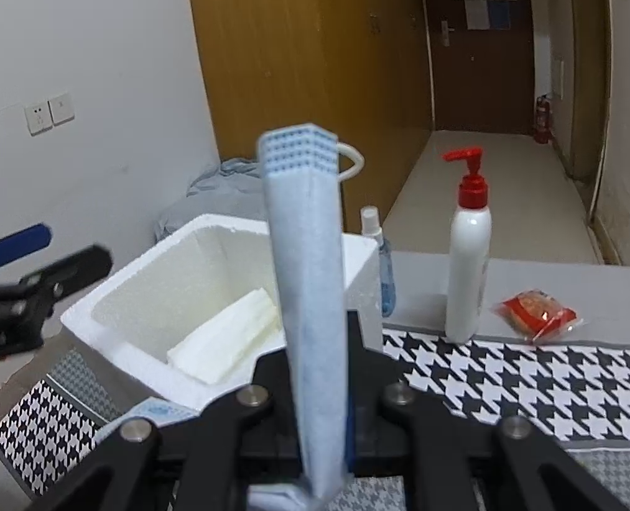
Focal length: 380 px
does the blue face mask at pixel column 307, row 291 exceed 0.14ft in distance from the camera
=> Yes
How far from the camera would you say the lotion bottle at pixel column 469, row 272 is?
=> Looks like 1.1ft.
What is the distance between the camera and the spot at pixel column 405, row 135?
=> Approximately 8.2ft.
Figure out the depth difference between the spot at pixel column 236, row 202 and the closer houndstooth-covered table at pixel column 571, row 378
=> My estimate is 3.5ft.
Is it more than 6.5ft from the camera to the spot at pixel column 350, row 84?
=> No
how far between the spot at pixel column 350, row 84 and the lotion bottle at pixel column 469, row 272
=> Close to 4.5ft.
